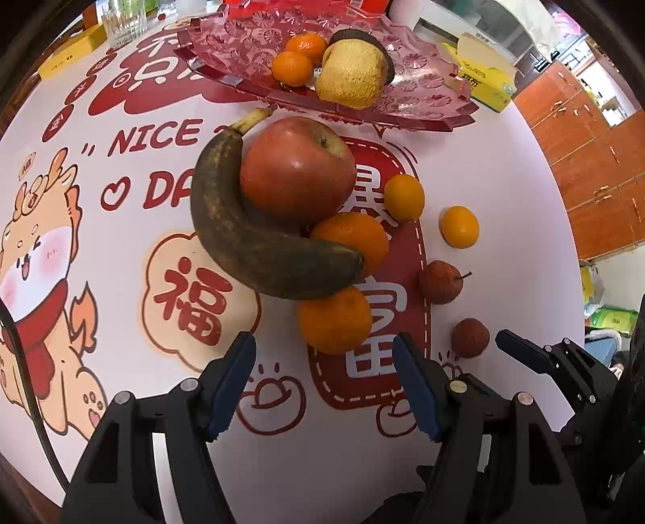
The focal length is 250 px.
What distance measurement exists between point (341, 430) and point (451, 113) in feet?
0.814

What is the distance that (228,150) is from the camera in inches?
5.15

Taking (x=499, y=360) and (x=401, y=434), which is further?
(x=499, y=360)

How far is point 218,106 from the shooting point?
171 mm

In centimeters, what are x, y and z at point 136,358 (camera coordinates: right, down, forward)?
(-11.9, 5.5, 12.1)

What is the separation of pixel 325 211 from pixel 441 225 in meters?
0.117

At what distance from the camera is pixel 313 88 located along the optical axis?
19.1 centimetres

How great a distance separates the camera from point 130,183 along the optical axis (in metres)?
0.141

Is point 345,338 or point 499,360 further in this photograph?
point 499,360

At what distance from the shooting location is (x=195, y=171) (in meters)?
0.131

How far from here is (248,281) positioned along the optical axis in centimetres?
11.8

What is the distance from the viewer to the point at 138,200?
140 millimetres

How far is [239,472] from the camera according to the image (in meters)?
0.120

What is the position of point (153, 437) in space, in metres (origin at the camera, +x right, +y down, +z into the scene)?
(-0.113, 0.111, 0.111)

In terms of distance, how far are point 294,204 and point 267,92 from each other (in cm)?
6.5

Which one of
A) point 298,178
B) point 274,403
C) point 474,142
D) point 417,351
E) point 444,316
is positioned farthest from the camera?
point 474,142

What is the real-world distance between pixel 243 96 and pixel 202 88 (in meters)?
0.049

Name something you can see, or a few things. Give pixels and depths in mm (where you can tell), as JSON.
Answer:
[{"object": "pink glass fruit plate", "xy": [250, 44]}, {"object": "yellow pear", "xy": [350, 74], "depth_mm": 140}, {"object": "red apple", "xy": [296, 167], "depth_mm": 115}, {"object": "brown banana", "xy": [246, 225], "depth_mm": 117}]
